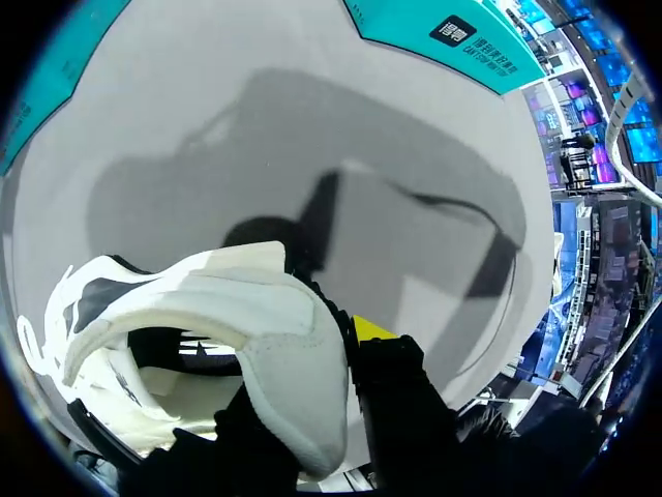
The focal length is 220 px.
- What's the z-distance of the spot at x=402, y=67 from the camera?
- 21.1 cm
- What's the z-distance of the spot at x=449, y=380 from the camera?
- 24.5 cm
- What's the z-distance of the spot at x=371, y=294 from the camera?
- 19.6 cm
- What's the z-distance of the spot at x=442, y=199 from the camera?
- 22.5 cm
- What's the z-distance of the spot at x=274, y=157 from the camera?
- 16.6 cm
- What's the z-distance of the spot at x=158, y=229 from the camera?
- 13.4 cm
